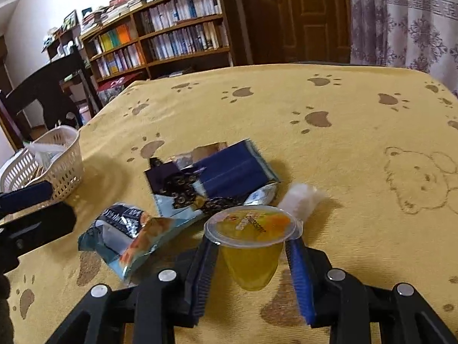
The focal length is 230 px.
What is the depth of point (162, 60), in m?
1.722
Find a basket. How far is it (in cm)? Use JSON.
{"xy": [64, 173], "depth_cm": 24.6}
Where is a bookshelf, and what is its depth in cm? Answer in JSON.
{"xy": [159, 39], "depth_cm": 161.8}
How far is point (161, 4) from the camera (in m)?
1.391
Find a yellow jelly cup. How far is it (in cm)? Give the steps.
Position in the image: (250, 235)
Edges: (213, 215), (278, 259)
Span in pixels = √((278 − 213)² + (259 − 215)²) = 78 px
Physical span ≈ 4.1 cm
Depth = focal length × physical span / span in pixels = 230 × 4.1 / 78 = 12.1 cm
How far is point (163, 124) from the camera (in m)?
0.377
